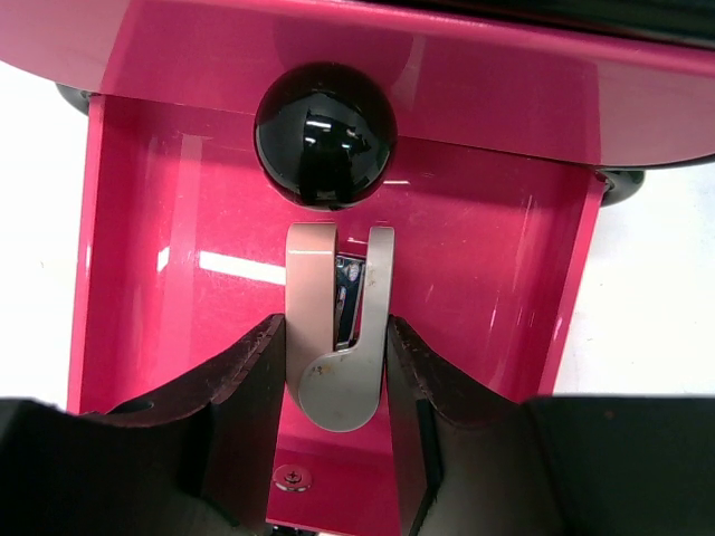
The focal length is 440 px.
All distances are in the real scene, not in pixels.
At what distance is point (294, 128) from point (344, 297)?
0.072 meters

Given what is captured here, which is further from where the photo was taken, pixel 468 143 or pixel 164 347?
pixel 164 347

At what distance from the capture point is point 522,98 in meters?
0.092

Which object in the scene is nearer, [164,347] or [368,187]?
[368,187]

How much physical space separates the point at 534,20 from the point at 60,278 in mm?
268

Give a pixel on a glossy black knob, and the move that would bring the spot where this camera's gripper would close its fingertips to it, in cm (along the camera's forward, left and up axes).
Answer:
[325, 134], offset (-6.6, 0.0, 4.4)

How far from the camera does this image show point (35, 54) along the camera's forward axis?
0.108 m

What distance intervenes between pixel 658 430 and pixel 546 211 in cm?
14.7

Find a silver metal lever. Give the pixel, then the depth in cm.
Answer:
[345,391], 14.2 cm

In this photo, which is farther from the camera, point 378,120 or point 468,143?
point 468,143

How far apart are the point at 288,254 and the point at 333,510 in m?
0.101

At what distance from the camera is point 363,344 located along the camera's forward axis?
138 millimetres

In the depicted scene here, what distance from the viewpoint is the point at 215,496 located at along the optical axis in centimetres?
7.2

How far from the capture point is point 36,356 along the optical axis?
0.245 meters

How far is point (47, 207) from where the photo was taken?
0.821 feet

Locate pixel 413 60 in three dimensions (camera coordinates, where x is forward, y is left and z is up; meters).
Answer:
(0.085, -0.012, 0.042)

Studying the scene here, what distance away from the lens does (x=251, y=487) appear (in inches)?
3.83

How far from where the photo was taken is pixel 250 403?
0.315 ft

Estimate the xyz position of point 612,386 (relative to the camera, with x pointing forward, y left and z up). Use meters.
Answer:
(0.239, -0.143, -0.062)
